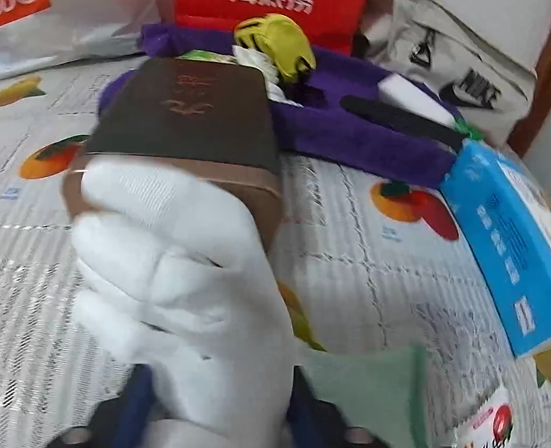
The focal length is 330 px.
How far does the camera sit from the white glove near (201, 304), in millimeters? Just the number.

87

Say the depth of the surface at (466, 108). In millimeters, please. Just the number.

416

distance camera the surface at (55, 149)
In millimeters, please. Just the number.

189

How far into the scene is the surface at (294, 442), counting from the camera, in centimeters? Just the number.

8.0

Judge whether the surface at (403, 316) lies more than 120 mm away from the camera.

Yes

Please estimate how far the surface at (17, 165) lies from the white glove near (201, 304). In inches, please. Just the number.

7.4

